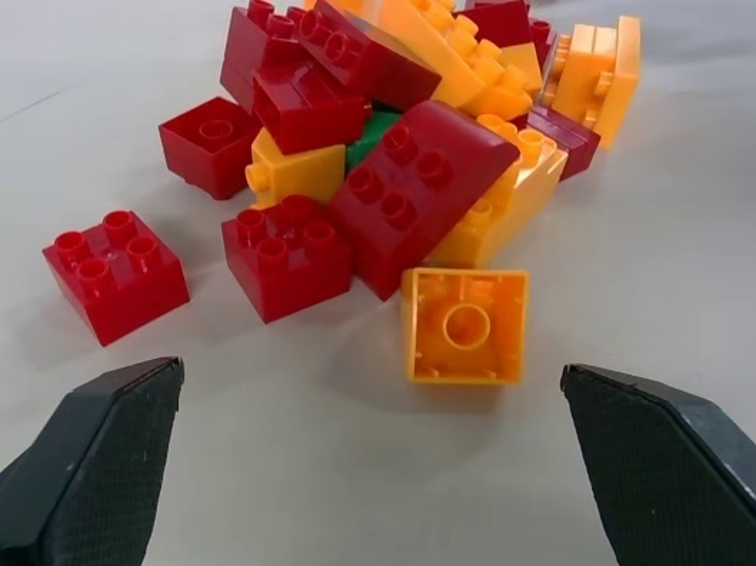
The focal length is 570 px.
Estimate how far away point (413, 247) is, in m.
0.167
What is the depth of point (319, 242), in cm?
16.9
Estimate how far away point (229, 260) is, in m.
0.190
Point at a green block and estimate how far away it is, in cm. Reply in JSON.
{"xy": [369, 135], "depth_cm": 18.2}
